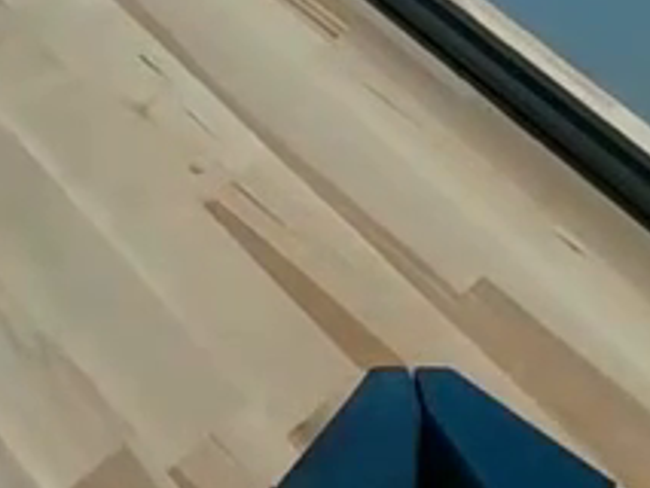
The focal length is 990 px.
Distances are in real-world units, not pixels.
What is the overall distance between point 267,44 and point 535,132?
5.69 inches

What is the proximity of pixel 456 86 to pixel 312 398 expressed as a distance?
173mm

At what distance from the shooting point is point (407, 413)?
91mm

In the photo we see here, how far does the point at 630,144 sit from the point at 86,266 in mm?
257

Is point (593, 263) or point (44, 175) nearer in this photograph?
point (593, 263)

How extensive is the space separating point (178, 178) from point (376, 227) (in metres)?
0.099

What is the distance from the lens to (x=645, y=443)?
406 millimetres

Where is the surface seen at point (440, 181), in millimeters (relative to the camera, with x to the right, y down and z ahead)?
(55, -29, 468)

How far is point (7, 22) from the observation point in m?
0.532

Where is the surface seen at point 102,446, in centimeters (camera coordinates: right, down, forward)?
(-9.4, 8.6, 42.1)

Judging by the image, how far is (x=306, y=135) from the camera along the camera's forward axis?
0.485 meters

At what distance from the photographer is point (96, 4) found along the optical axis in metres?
0.533

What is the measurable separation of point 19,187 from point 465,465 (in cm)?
43.5

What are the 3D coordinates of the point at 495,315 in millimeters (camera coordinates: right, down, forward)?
(75, 31, 436)

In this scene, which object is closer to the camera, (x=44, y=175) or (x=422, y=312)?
(x=422, y=312)

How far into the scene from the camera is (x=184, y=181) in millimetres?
478

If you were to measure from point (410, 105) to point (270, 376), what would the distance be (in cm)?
15.3

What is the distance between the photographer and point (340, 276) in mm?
450

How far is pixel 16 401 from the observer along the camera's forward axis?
0.433 m

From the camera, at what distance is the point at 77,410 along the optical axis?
0.429m
